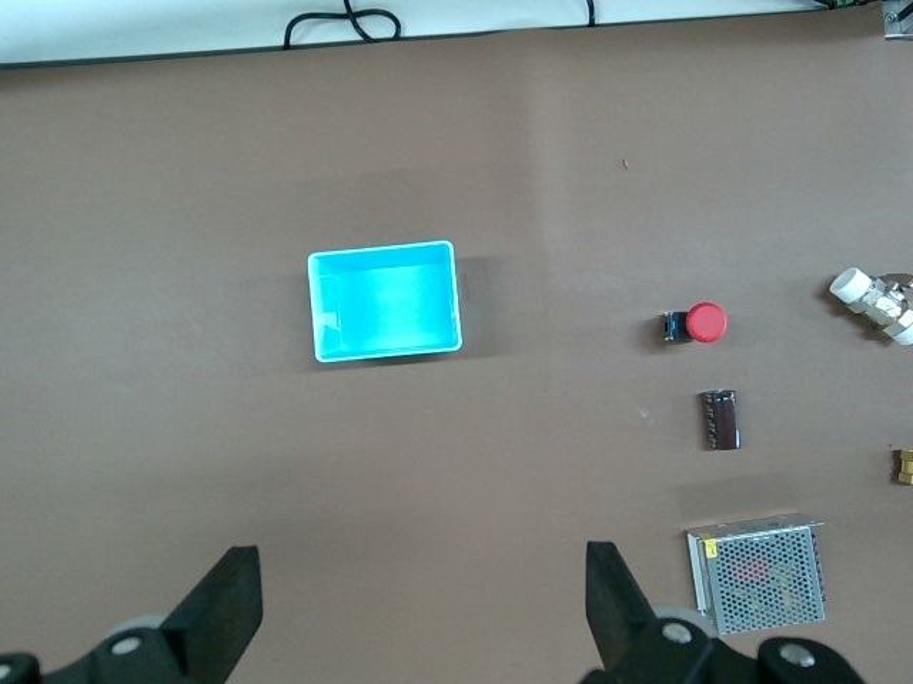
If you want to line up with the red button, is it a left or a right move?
Right
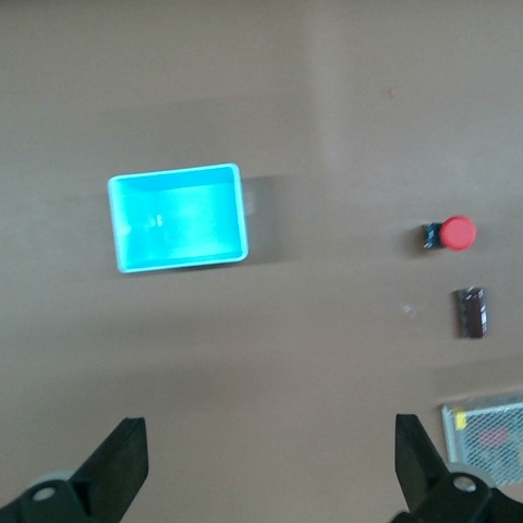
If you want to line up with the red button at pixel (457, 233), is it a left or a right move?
Right
